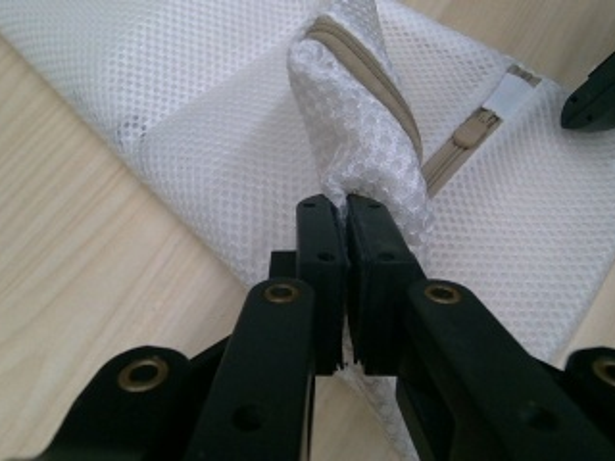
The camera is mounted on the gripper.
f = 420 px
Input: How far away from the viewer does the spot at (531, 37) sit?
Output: about 223 mm
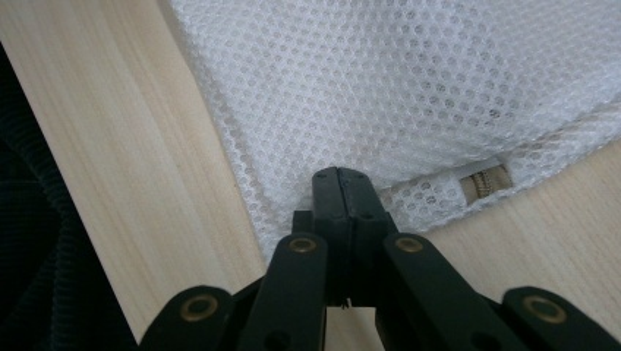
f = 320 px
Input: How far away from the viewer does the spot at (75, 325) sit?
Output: about 117 mm
